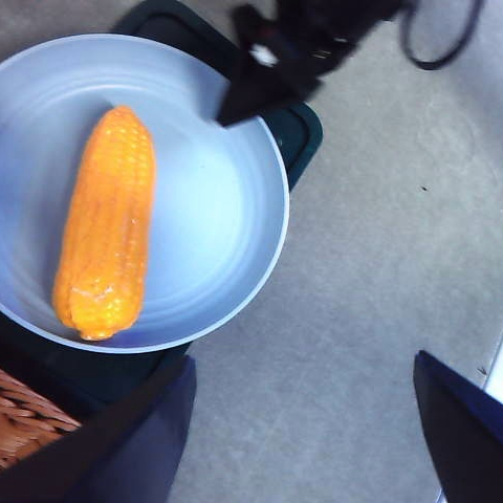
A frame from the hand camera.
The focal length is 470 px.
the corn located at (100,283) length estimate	14 cm
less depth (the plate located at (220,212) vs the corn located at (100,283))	the corn
